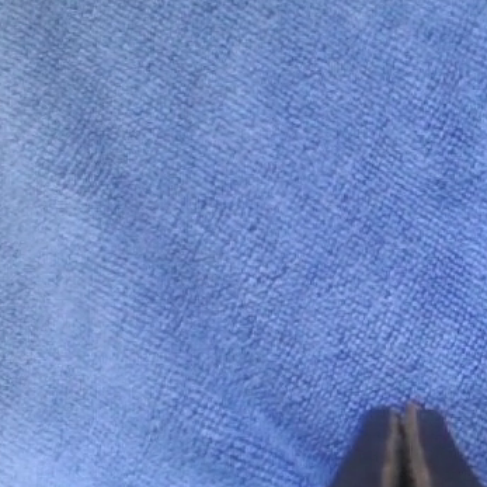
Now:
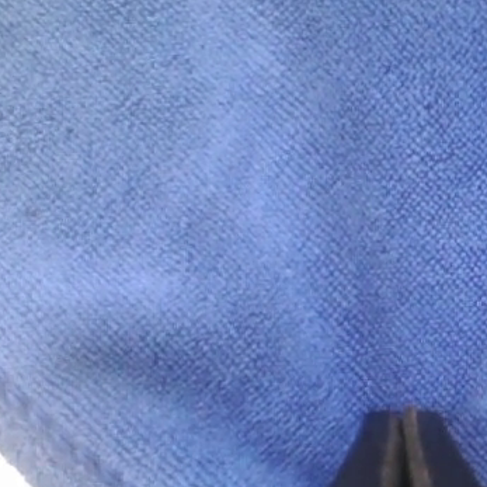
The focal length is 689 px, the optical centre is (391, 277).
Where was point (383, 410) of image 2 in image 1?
moved
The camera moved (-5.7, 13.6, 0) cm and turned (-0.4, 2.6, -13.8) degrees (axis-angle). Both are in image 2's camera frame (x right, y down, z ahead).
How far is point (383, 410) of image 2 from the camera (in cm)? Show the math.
Match in image 1: it moved, so can't triangulate
Depth ~ 11.7 cm
